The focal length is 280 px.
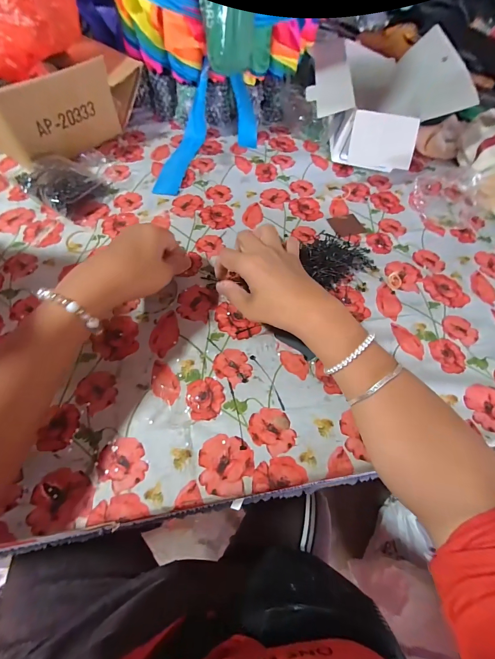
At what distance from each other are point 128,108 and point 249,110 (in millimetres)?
204

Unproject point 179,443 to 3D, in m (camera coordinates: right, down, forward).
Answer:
(-0.060, 0.101, 0.252)

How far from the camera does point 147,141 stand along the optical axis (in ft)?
1.60

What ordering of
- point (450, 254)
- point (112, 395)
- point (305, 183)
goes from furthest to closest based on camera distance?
point (305, 183)
point (450, 254)
point (112, 395)

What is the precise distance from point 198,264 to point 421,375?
11.16 inches

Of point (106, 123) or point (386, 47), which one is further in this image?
point (386, 47)

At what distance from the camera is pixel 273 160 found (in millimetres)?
469

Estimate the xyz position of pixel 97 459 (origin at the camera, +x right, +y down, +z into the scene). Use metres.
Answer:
(-0.129, 0.111, 0.242)

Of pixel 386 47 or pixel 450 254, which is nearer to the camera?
pixel 450 254

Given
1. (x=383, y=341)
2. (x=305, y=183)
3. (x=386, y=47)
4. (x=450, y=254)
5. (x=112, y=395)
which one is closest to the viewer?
(x=112, y=395)

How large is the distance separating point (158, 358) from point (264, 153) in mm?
400

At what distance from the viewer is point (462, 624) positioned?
0.586 ft

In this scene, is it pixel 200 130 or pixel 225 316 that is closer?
pixel 225 316

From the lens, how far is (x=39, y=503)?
0.22m

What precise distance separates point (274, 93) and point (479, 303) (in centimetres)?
47.0

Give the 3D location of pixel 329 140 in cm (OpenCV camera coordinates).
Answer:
(14.2, -32.8, 49.1)

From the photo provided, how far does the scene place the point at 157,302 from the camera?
1.066 feet

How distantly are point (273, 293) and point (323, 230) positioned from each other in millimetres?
198

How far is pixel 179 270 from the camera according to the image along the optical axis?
0.32m

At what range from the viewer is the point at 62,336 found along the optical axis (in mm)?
215

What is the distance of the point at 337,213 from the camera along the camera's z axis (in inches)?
16.60

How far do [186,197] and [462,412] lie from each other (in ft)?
1.43

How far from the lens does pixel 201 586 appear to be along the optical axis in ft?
0.98
